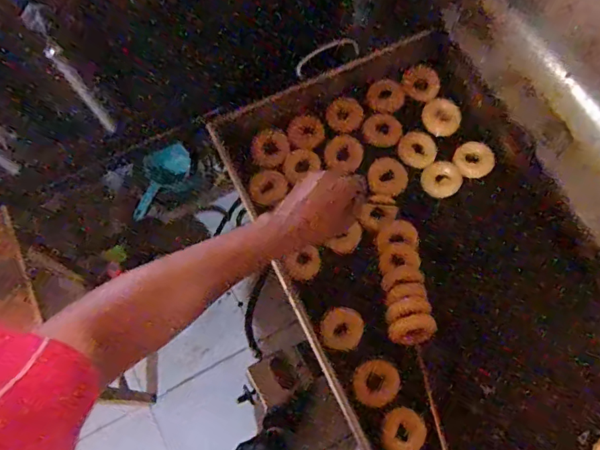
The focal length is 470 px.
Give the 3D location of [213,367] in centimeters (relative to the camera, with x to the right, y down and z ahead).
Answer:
(-28.6, 47.7, 154.3)

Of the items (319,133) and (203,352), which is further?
(203,352)

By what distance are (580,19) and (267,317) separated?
73.2 cm

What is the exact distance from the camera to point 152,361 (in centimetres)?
147.8

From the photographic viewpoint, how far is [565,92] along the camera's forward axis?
773 mm

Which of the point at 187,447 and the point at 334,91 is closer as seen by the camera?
the point at 334,91

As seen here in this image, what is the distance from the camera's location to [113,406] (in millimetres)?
1422

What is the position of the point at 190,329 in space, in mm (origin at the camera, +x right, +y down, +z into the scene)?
(-355, 344, 1528)

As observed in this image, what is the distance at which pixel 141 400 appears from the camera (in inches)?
58.19

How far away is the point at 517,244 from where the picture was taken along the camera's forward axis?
2.715 ft

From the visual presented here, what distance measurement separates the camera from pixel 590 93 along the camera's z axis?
2.446 ft

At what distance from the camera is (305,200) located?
842 millimetres

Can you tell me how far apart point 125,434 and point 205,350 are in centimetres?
34.6

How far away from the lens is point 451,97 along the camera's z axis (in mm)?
903

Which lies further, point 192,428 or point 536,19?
point 192,428

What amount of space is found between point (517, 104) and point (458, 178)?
15.8 cm

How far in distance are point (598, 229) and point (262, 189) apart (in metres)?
0.573

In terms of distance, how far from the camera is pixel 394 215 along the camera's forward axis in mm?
834

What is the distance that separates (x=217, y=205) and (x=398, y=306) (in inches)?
14.05

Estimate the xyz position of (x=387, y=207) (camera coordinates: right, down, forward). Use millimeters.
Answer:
(157, -30, 843)

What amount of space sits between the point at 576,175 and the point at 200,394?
4.138 ft
